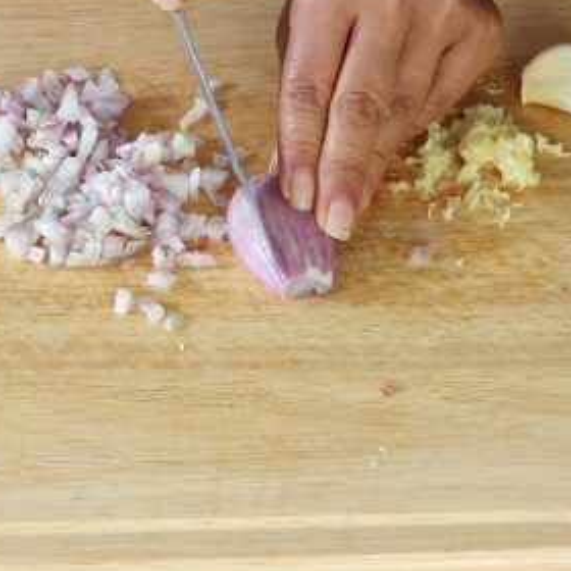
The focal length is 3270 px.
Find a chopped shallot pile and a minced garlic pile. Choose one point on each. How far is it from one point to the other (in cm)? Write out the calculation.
Chopped shallot pile: at (90, 176), depth ≈ 110.8 cm
Minced garlic pile: at (476, 164), depth ≈ 110.5 cm
Offset across the image ≈ 13.0 cm
Depth offset = 110.8 - 110.5 = 0.3 cm
Distance = √(offset across the image² + depth offset²) = √(13.0² + 0.3²) = 13.0 cm
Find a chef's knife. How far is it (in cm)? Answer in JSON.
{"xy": [194, 64], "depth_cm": 110.9}
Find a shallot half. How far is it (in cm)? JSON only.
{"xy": [286, 241], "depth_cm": 106.4}
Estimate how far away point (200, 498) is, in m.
1.01
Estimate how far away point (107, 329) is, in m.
1.06
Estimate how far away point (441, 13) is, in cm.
107.4
